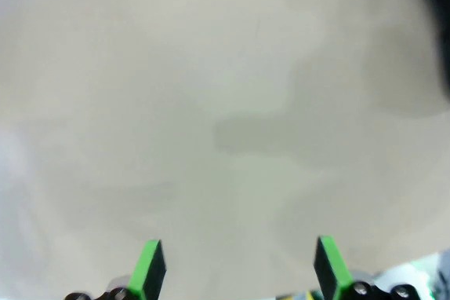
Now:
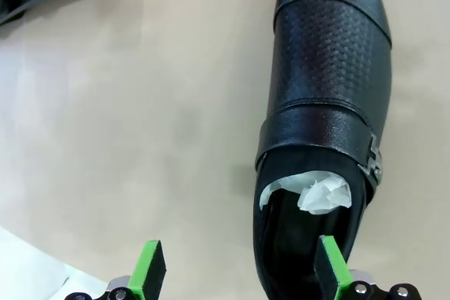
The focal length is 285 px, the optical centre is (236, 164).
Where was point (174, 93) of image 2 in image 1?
[14, 174]
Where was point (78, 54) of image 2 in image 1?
out of view
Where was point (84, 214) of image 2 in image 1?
[21, 263]
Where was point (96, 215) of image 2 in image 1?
[26, 261]
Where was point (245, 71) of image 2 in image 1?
[30, 149]
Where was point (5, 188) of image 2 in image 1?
out of view
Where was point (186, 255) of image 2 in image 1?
[73, 268]
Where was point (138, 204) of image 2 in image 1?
[36, 245]
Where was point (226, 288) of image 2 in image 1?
[103, 283]
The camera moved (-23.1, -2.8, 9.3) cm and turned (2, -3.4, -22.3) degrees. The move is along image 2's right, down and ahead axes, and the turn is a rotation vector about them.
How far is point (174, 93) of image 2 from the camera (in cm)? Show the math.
Match in image 1: (14, 174)
Lens distortion: too large to triangulate
Depth by eye ≈ 25.1 cm
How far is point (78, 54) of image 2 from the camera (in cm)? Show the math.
Match in image 1: out of view, so can't triangulate
Depth by eye ≈ 27.3 cm
